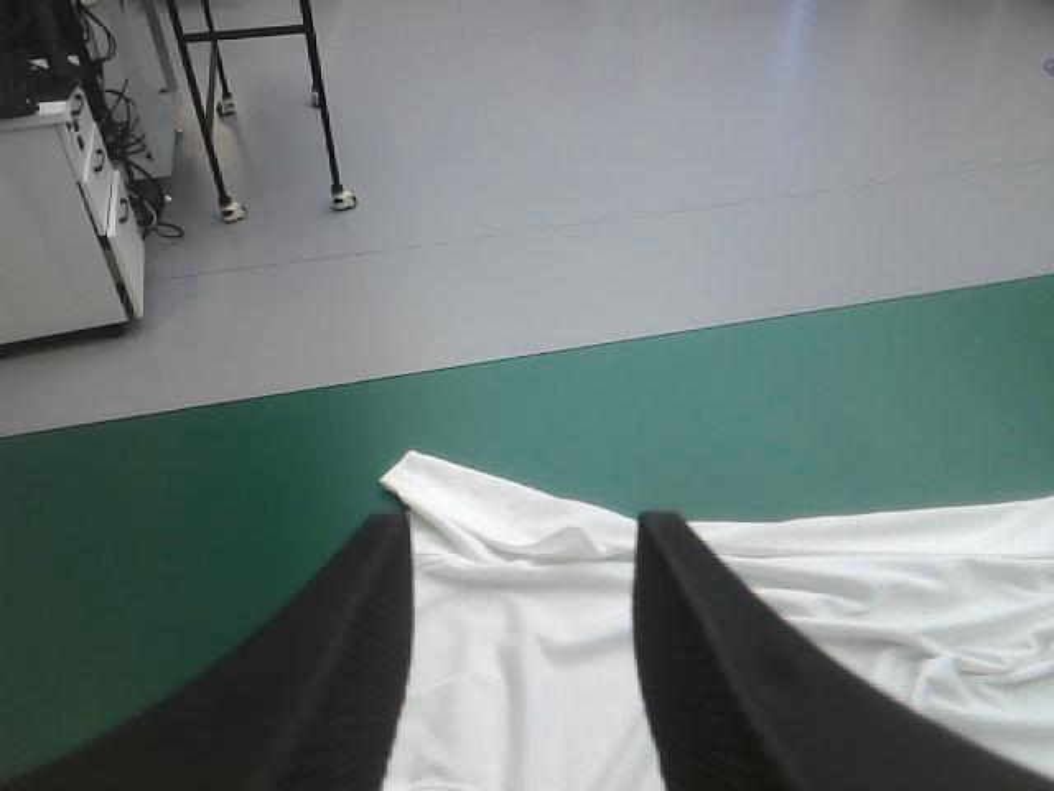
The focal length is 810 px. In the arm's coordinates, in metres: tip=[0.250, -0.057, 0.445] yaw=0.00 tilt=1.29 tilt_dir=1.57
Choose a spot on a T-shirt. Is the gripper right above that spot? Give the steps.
T-shirt: at (544, 658)
Where the gripper would land: below the image
Error right in the image: about 0.012 m
Error up in the image: about 0.215 m
Image right, in the arm's axes = (cos(yaw), sin(yaw)) = (cos(0.00), sin(0.00)) = (1.000, 0.000)
Image up, in the arm's axes = (-sin(yaw), cos(yaw)) = (0.000, 1.000)
Move = error right * image right + error up * image up = 0.012 * (1.000, 0.000) + 0.215 * (0.000, 1.000) = (0.012, 0.215) m
Goal = tip + move = (0.250, -0.057) + (0.012, 0.215) = (0.262, 0.158) m
Length of the move = sqrt(0.012^2 + 0.215^2) = 0.215 m
Lined up (within 0.02 m)? 0.215 >= 0.02, so no
